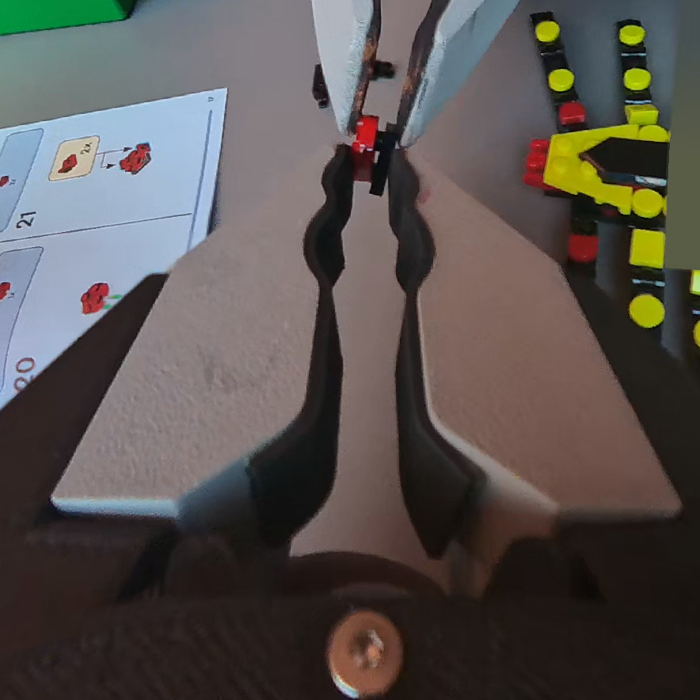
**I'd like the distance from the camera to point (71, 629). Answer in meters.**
roughly 0.059 meters

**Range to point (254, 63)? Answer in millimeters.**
roughly 247 millimeters

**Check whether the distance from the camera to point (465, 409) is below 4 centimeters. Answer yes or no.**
no

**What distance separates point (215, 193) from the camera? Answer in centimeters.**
roughly 22.6 centimeters

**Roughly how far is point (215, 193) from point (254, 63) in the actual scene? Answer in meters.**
roughly 0.066 meters

